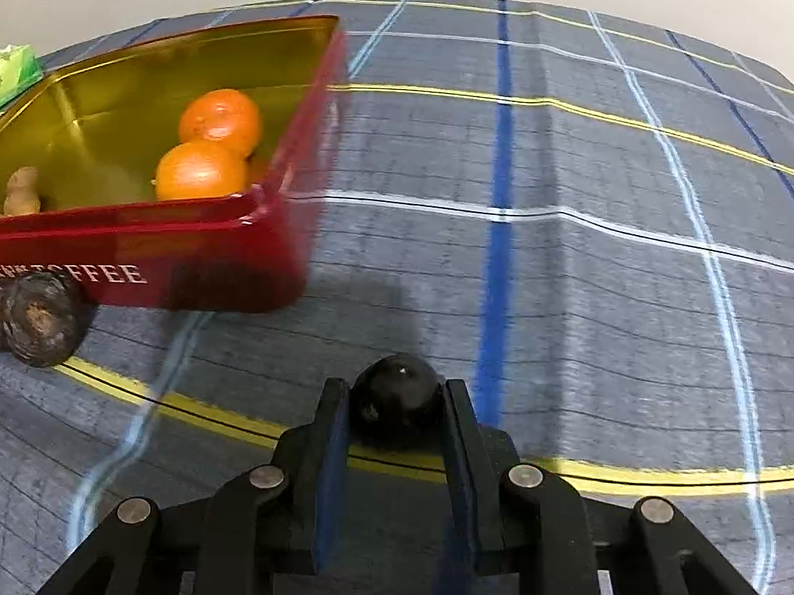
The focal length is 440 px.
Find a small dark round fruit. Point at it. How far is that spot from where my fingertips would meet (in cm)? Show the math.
Where the fingertips would meet: at (398, 401), depth: about 12.9 cm
Small dark round fruit: at (398, 399), depth: about 10.8 cm
Forward = object depth - fingertip depth = 10.8 - 12.9 = -2.1 cm
Right of the fingertips: about 0.0 cm
Down from the fingertips: about -0.7 cm
Total distance = sqrt(forward^2 + right^2 + down^2) = sqrt((-2.1)^2 + 0.0^2 + (-0.7)^2) = 2.2 cm
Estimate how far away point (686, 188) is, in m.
0.197
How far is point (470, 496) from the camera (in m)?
0.075
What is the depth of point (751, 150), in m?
0.231
